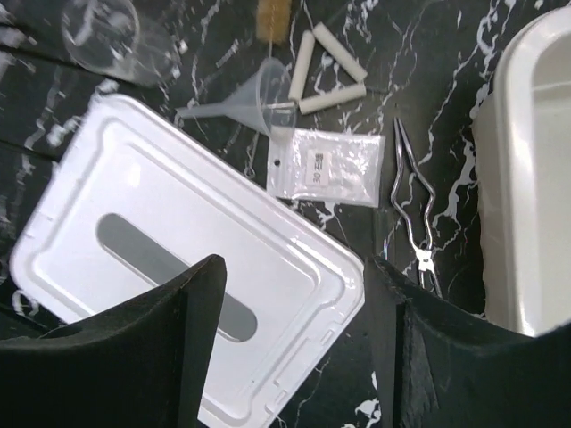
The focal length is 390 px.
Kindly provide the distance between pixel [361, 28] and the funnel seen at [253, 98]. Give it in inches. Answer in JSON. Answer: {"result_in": 4.1}
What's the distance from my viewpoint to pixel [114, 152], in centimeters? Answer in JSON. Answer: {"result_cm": 35.2}
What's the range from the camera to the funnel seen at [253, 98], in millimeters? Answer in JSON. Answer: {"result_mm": 312}
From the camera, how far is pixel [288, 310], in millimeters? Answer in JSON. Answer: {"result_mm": 336}
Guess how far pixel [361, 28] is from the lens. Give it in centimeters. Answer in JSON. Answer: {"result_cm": 31.0}
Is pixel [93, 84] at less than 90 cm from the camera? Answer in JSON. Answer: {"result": true}
